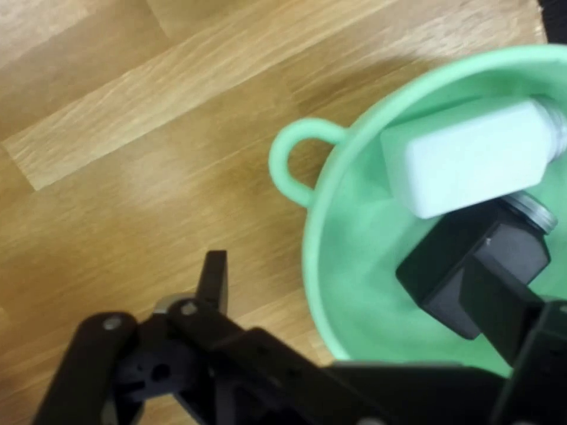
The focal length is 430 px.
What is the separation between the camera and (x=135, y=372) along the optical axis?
0.349 feet

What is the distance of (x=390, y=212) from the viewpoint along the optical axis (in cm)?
22.1

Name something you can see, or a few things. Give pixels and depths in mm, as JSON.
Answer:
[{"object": "light-green bowl", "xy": [361, 295], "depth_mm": 230}]

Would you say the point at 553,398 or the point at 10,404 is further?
the point at 10,404

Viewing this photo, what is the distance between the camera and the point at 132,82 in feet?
0.645

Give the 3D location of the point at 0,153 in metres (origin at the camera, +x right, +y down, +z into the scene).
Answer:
(-0.135, -0.028, 0.202)

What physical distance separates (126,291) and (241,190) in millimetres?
84

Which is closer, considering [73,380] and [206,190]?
[73,380]

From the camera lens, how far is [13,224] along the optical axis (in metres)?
0.213

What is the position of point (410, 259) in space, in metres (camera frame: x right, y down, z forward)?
(0.063, 0.024, 0.219)

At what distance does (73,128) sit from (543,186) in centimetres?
22.6

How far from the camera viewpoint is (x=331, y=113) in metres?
0.208

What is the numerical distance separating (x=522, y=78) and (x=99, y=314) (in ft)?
0.598

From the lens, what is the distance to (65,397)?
0.082m

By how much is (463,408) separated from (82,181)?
0.622 feet

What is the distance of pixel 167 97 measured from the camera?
200 mm

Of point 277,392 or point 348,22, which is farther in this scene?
point 348,22

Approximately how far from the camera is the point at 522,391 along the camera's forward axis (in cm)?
7.9
